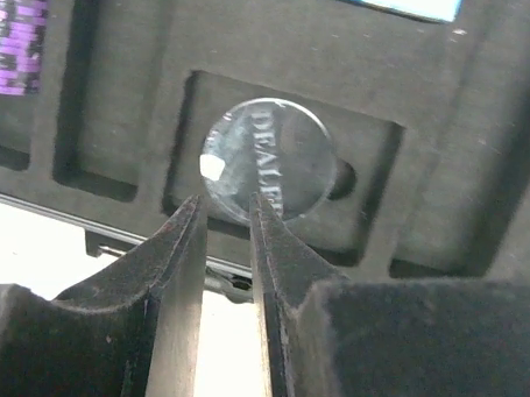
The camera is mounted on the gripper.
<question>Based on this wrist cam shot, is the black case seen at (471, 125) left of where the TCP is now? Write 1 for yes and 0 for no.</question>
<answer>0</answer>
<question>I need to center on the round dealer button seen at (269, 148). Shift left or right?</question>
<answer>right</answer>
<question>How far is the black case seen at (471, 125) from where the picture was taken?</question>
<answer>around 20.0 cm</answer>
